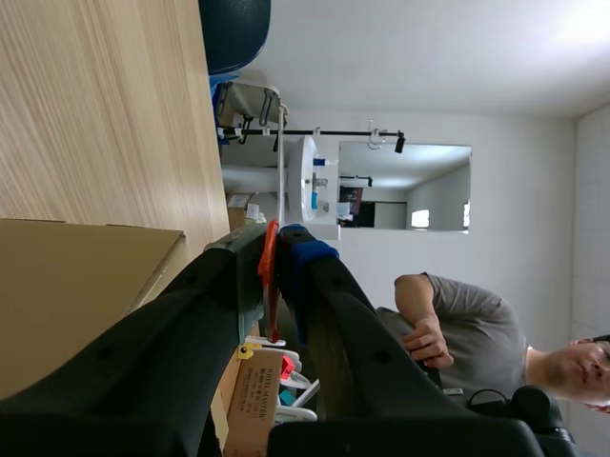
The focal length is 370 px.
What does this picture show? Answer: A sideways view from a gripper camera shows dark gripper fingers holding something orange-red, with a wood-grain surface, cardboard boxes and a person in a grey T-shirt in a white-walled room.
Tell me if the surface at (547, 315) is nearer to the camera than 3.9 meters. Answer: Yes.
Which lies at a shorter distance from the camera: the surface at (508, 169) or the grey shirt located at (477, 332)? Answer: The grey shirt located at (477, 332).
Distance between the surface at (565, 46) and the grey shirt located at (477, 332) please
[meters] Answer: Roughly 1.38 meters.
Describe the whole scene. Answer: The image is turned on its side and looks along a pair of dark gripper fingers, which have an orange-red item between them and a blue band near the tip. A light wood-grain surface and a cardboard box are on the left, with another printed cardboard box and assorted colourful items at the bottom. In the background there is a white room with a wall mirror, a white basin and a dark rod, and a person in a grey T-shirt is at the lower right.
